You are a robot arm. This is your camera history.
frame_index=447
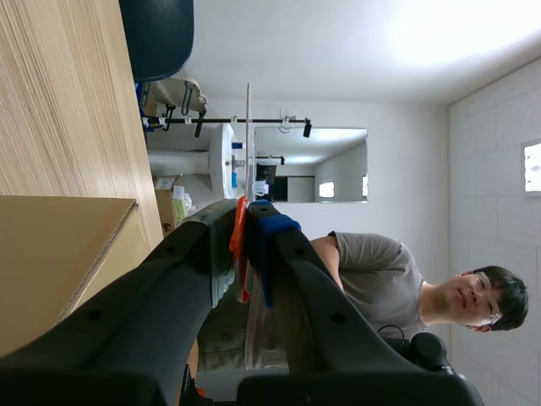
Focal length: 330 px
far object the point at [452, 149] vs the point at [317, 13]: The point at [452, 149].
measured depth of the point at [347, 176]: 2.70 metres.
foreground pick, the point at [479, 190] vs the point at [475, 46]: The point at [475, 46].
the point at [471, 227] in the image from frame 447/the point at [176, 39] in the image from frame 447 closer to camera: The point at [176, 39] in the image from frame 447.
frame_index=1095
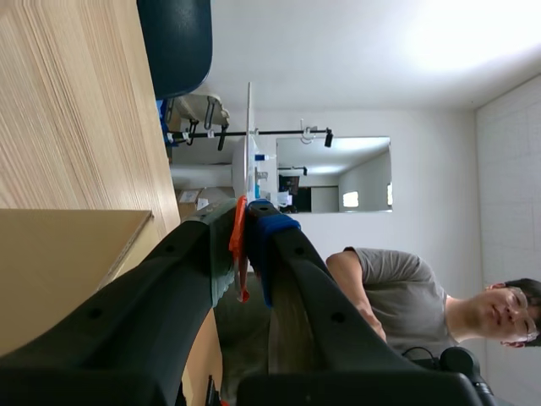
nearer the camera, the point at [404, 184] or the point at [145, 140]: The point at [145, 140].
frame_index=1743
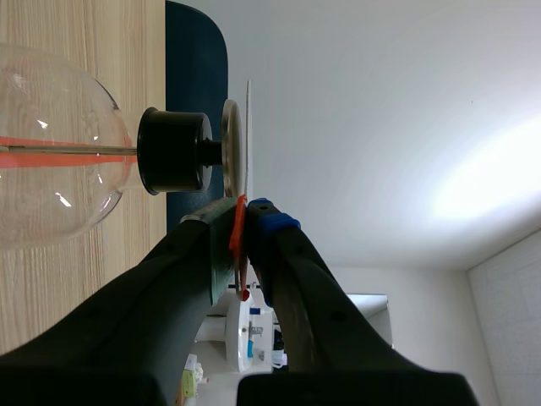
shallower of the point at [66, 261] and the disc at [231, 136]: The disc at [231, 136].
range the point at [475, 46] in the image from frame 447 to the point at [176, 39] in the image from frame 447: 1.74 metres.
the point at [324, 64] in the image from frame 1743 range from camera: 1.04 metres.
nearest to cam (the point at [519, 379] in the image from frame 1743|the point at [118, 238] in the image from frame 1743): The point at [118, 238] in the image from frame 1743.
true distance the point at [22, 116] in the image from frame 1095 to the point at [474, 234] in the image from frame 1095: 2.73 metres.
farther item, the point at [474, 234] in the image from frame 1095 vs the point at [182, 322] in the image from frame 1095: The point at [474, 234] in the image from frame 1095.
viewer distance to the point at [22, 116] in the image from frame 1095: 0.22 metres.
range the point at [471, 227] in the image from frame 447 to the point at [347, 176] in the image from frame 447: 0.96 metres.
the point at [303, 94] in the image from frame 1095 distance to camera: 2.14 metres.
